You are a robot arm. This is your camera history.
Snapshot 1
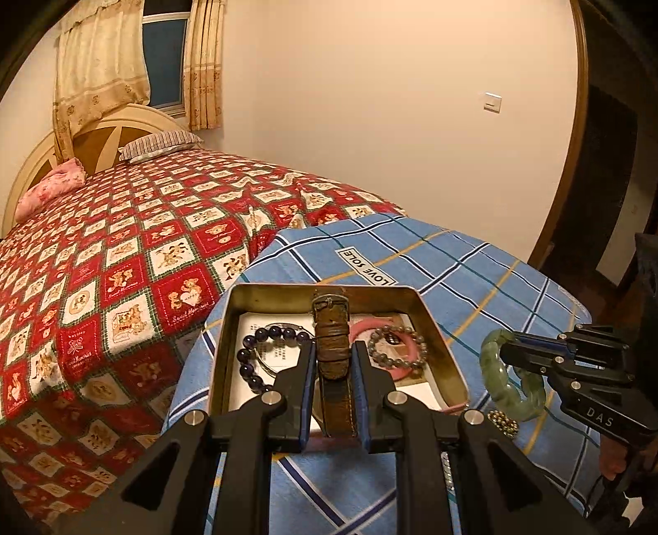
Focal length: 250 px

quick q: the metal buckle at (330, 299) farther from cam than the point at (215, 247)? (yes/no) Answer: No
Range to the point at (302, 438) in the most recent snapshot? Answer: 0.063 metres
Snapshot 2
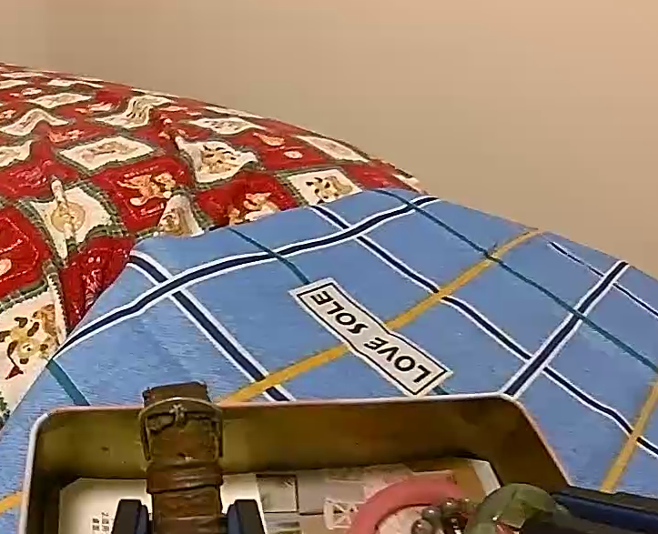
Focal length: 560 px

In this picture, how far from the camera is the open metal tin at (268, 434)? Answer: 0.203 metres
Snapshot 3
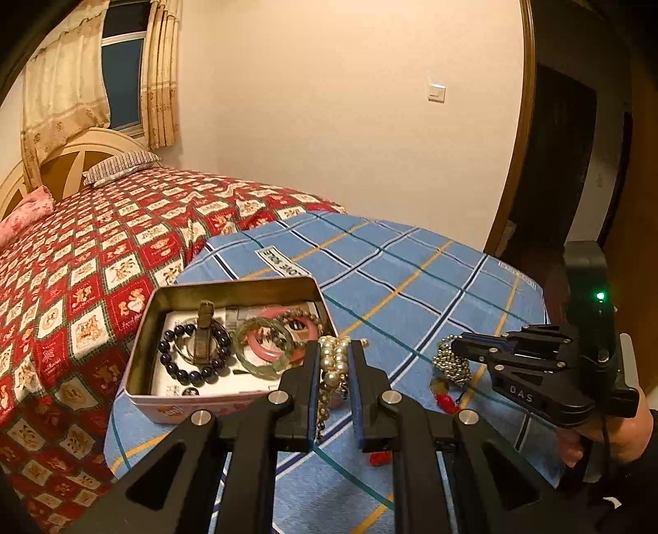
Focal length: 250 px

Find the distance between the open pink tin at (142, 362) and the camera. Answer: 0.187 metres
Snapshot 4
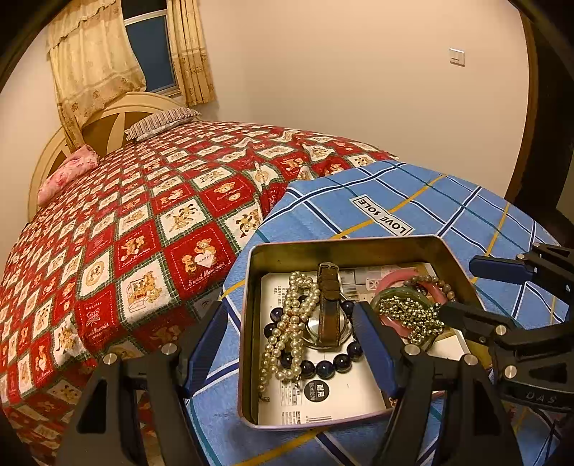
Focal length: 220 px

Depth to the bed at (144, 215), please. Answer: 0.354 metres
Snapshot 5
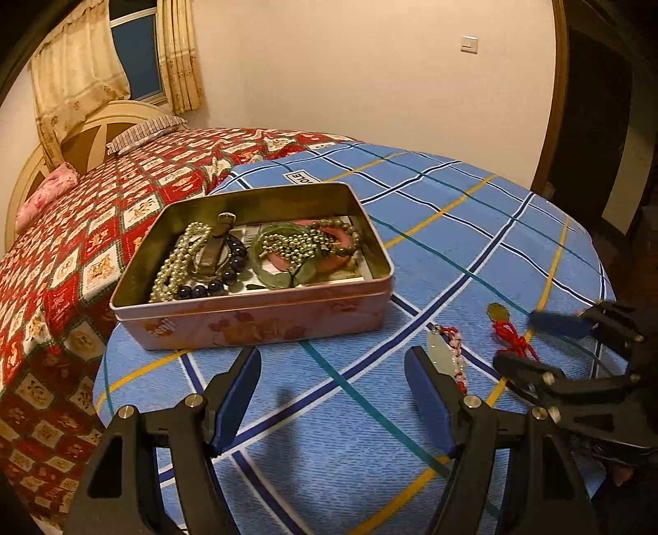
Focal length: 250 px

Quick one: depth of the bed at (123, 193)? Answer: 0.445 metres
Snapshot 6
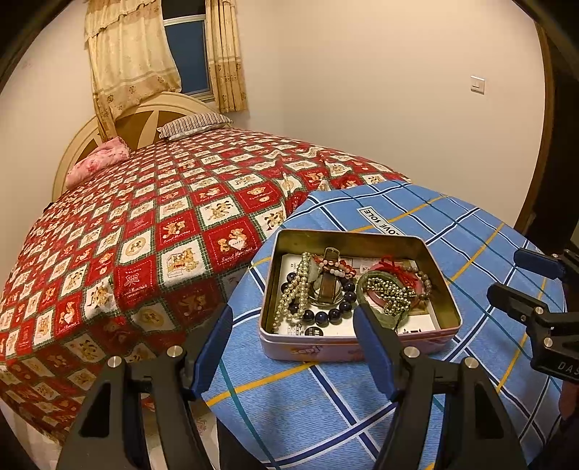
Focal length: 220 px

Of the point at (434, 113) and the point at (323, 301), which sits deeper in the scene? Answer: The point at (434, 113)
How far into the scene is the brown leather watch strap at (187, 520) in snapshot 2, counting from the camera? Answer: 0.102 metres
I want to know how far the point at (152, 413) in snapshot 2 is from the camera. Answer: 0.113 metres
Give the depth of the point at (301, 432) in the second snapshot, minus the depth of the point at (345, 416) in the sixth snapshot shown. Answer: 0.064 metres
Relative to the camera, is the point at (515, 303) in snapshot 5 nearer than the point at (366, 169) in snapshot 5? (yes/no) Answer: Yes
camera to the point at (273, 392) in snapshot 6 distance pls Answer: 0.165 metres
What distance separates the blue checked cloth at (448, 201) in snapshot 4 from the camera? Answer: 0.304 metres
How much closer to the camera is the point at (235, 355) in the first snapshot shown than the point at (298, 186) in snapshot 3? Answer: 1.513 metres
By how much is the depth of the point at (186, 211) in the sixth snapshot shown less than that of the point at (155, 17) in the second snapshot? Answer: 1.314 metres
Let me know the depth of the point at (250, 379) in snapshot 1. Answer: 0.190 metres
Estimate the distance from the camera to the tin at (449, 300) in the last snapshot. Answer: 0.191 metres
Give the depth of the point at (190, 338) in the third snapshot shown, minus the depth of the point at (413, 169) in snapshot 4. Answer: -0.133 metres
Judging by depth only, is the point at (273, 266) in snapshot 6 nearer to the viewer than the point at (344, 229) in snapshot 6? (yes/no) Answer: Yes
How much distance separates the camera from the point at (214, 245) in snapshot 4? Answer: 0.298 metres
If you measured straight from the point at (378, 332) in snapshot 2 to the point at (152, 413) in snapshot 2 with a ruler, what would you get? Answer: 0.220 metres
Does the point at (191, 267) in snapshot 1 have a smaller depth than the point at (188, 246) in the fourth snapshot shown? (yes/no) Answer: No
